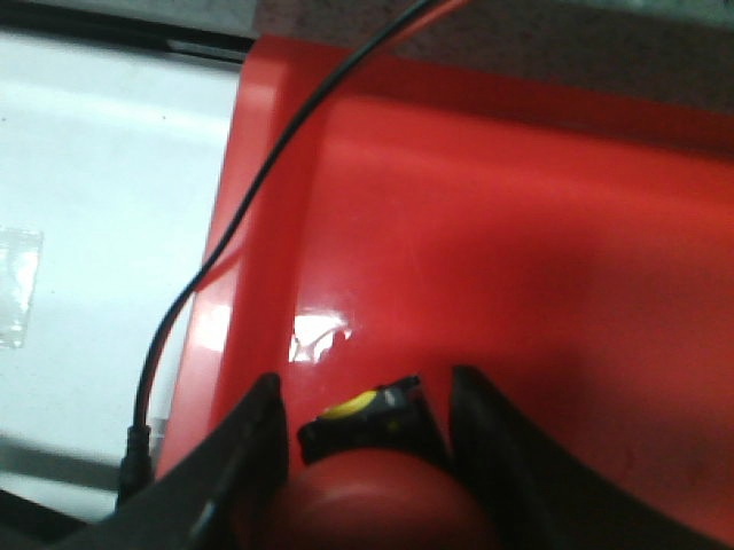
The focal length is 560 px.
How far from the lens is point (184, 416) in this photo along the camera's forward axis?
0.156m

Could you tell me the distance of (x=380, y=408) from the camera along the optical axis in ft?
0.322

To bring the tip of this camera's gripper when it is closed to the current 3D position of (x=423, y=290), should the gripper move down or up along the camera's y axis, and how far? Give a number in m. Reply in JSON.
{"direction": "up", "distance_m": 0.022}

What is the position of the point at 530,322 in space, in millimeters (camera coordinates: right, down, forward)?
(56, 20, 189)

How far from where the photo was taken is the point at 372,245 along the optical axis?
19.2cm

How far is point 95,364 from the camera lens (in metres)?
0.188

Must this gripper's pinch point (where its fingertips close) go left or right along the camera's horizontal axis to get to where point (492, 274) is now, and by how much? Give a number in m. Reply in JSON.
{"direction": "right", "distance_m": 0.041}

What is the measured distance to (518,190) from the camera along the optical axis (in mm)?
193

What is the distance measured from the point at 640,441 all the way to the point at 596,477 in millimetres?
132

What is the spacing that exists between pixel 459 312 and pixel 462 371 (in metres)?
0.077

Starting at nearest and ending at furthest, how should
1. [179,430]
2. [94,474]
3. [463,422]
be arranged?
[463,422] → [179,430] → [94,474]

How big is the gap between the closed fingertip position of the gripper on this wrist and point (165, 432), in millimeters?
71

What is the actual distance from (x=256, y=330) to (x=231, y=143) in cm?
5.7

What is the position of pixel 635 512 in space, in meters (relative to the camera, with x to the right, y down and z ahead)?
(0.032, 0.029, 0.066)

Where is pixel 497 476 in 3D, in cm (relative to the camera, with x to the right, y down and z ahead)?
(1.9, 3.1, 8.2)

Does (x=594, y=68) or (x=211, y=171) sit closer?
(x=594, y=68)

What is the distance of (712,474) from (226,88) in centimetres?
20.9

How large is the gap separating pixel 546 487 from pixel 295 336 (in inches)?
4.94

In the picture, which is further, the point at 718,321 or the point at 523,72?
the point at 718,321

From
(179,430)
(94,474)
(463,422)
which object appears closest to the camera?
(463,422)

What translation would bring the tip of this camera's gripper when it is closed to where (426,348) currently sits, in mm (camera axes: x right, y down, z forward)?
(18, -3, 71)

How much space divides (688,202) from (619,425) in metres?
0.079

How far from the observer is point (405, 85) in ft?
0.614

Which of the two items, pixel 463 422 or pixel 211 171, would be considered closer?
pixel 463 422

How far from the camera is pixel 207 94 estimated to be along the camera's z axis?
200 mm

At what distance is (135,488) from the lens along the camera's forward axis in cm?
16.9

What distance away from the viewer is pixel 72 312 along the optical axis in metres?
0.192
